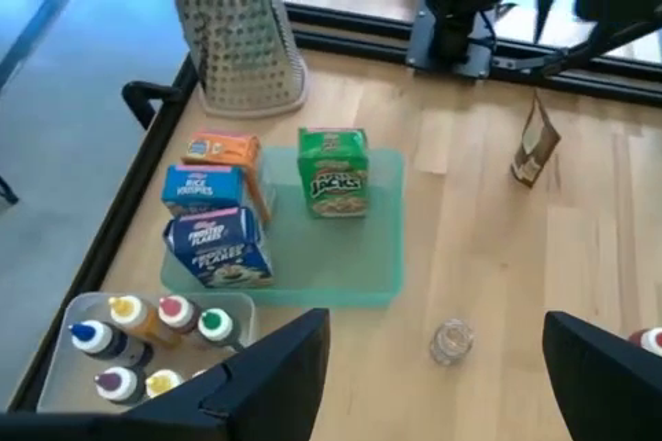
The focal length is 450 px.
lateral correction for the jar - Right.
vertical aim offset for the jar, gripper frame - Down by 187 millimeters.
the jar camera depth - 456 millimeters.
